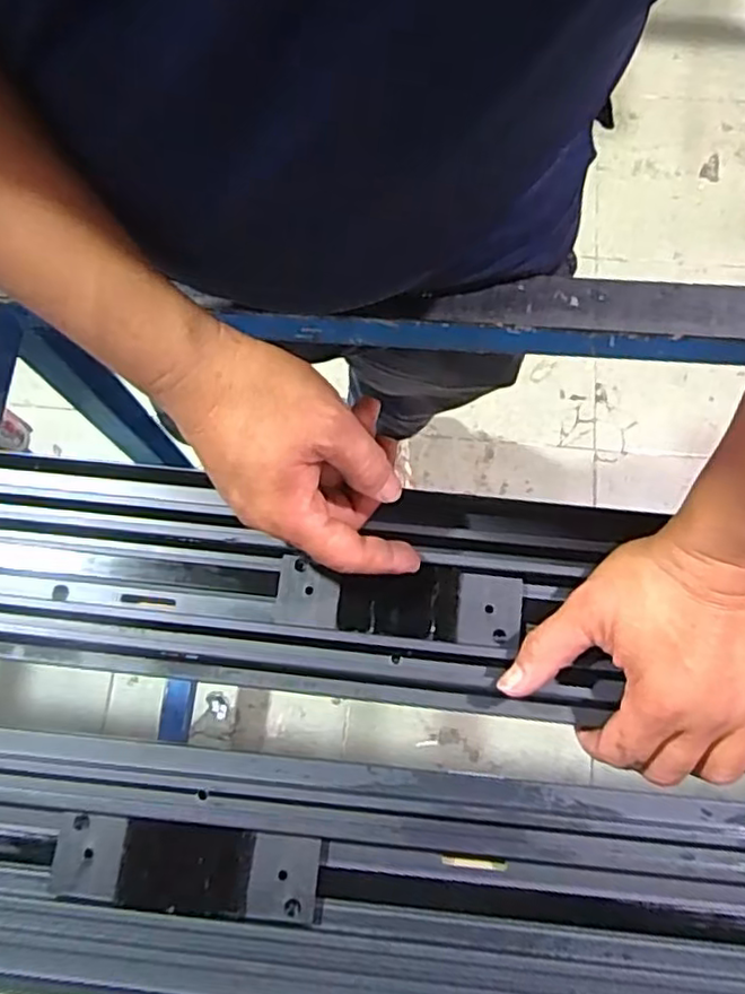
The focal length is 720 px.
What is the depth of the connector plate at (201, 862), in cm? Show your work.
Endpoints: (54, 857), (316, 883)
True size ≈ 13.9 cm
Size in the image = √((316 - 54)² + (883 - 857)²) = 263 px
Depth = focal length · true size / size in the image = 720 · 13.9 / 263 = 38.1 cm
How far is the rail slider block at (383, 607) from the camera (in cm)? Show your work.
Endpoints: (278, 585), (522, 614)
True size ≈ 14.0 cm
Size in the image = √((522 - 278)² + (614 - 585)²) = 246 px
Depth = focal length · true size / size in the image = 720 · 14.0 / 246 = 41.0 cm
